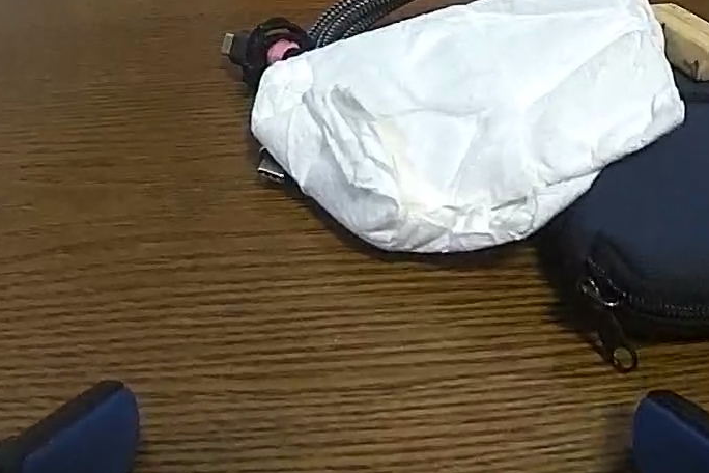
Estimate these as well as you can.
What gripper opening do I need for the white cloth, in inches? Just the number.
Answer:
4.0
